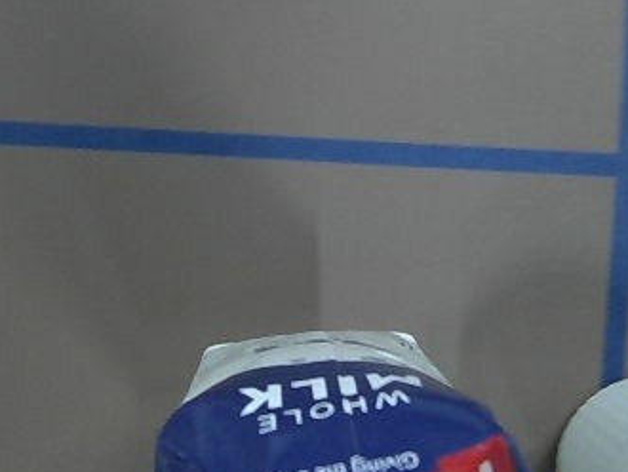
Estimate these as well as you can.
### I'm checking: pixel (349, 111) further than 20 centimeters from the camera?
Yep

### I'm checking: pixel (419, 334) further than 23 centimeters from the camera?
Yep

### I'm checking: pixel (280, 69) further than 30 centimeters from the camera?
Yep

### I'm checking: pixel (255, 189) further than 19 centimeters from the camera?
Yep

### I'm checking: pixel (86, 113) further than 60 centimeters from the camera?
Nope

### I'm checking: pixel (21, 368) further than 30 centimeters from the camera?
Yep

